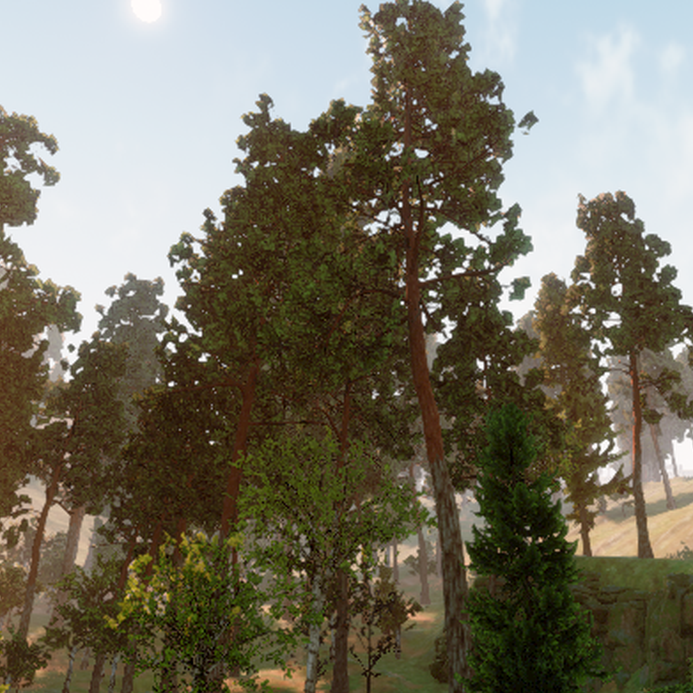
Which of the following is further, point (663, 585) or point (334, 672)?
point (334, 672)

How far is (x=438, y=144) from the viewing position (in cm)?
4371

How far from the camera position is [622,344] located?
136 feet

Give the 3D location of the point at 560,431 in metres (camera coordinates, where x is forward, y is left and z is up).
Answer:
(40.17, -15.61, -6.06)

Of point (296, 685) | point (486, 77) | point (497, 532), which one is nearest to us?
point (497, 532)

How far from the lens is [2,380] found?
5279 cm

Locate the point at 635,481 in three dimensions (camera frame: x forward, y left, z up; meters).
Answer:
(42.89, -22.55, -10.37)

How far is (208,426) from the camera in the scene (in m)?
43.1

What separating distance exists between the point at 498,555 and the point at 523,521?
1.50m

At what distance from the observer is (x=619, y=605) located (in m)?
35.9

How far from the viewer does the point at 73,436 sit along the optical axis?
59467mm

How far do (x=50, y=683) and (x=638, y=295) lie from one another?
58.4 m

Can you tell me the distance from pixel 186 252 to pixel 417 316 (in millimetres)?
16557

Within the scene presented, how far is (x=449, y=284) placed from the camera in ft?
142

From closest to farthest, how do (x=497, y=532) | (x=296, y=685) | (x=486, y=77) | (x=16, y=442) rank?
1. (x=497, y=532)
2. (x=486, y=77)
3. (x=296, y=685)
4. (x=16, y=442)

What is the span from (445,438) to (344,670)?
17.7 meters

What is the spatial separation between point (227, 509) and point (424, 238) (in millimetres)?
24014

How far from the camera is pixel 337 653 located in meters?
41.5

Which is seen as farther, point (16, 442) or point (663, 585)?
point (16, 442)

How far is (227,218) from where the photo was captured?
4584 centimetres

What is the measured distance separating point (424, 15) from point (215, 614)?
4849cm

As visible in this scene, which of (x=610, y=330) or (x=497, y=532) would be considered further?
(x=610, y=330)

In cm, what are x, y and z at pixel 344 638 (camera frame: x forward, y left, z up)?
(4165, -8, -2069)
